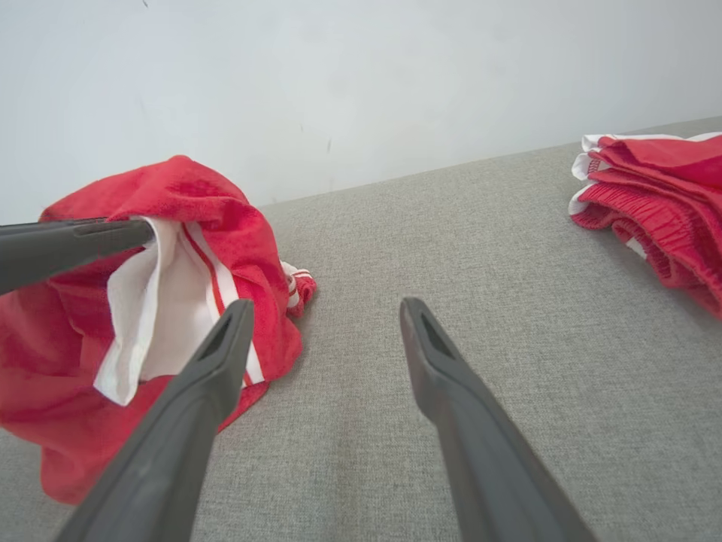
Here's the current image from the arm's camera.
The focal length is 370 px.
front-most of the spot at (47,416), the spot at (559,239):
The spot at (47,416)
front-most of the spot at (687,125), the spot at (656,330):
The spot at (656,330)
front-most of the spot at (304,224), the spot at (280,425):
The spot at (280,425)
